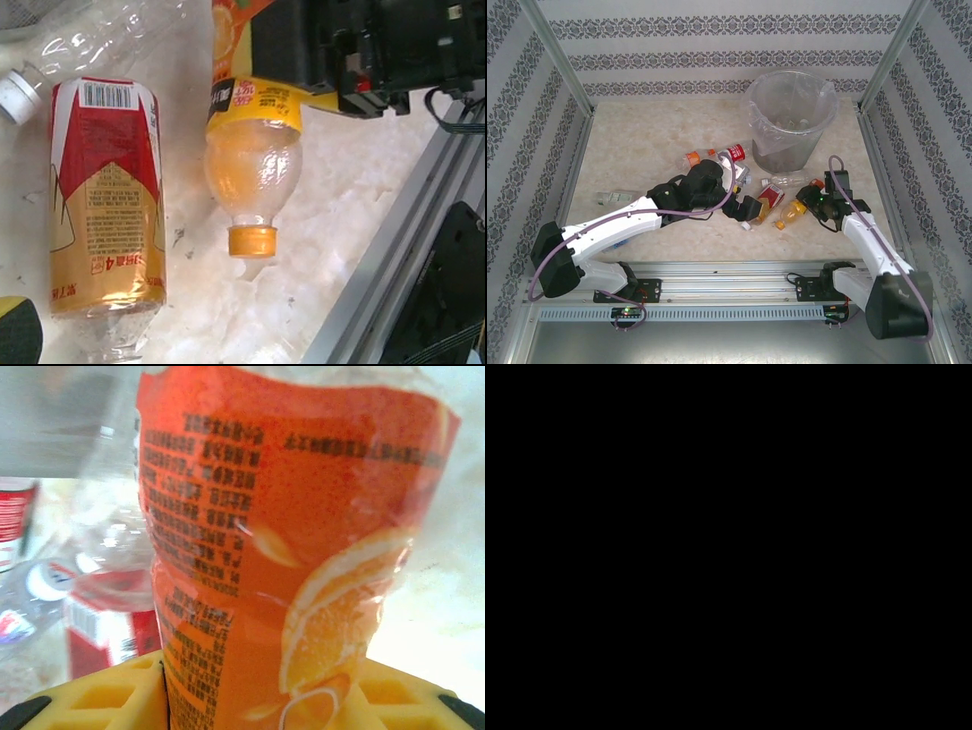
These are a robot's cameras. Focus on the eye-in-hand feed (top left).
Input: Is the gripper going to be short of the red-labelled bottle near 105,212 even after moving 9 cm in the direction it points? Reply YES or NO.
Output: YES.
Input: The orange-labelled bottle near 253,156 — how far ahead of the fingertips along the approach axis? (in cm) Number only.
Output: 17.3
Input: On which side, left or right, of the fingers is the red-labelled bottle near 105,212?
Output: left
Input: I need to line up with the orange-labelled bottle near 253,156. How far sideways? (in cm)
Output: left: 0.4
